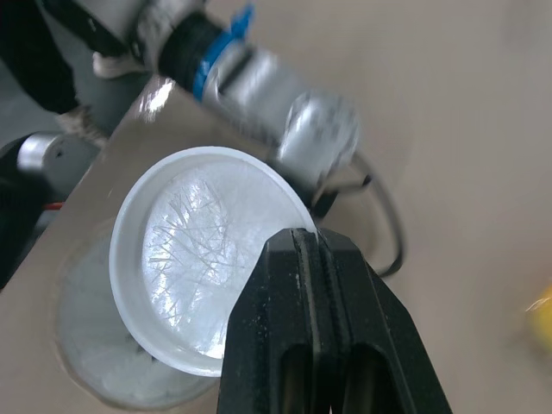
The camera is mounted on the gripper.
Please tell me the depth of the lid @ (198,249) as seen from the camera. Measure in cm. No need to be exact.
approximately 12 centimeters
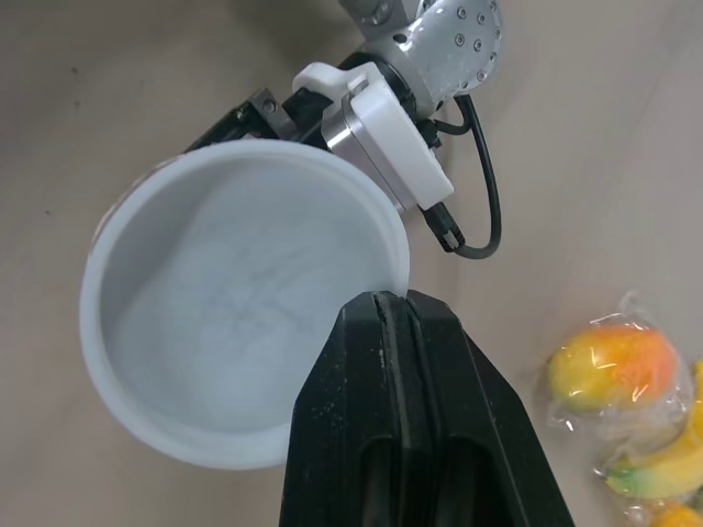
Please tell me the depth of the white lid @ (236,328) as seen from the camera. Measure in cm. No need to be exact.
approximately 11 centimeters
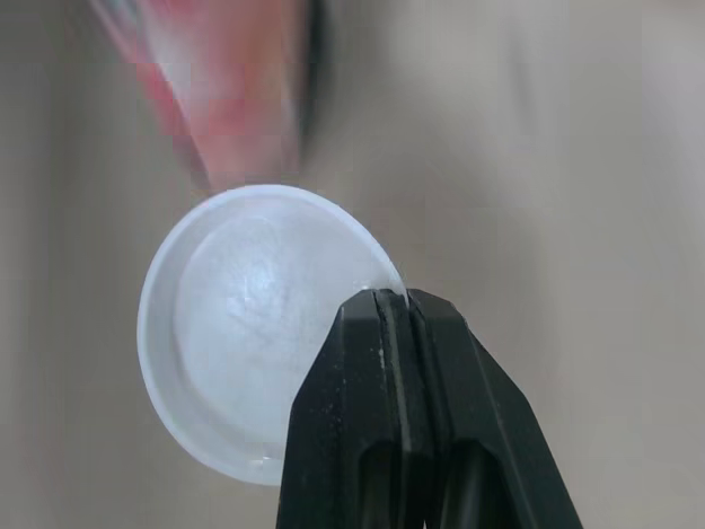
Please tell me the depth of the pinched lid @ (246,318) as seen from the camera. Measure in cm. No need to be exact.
approximately 11 centimeters
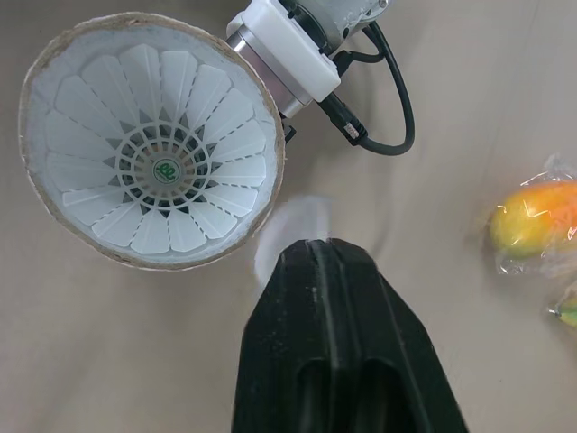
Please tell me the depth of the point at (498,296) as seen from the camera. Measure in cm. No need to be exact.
approximately 35 centimeters
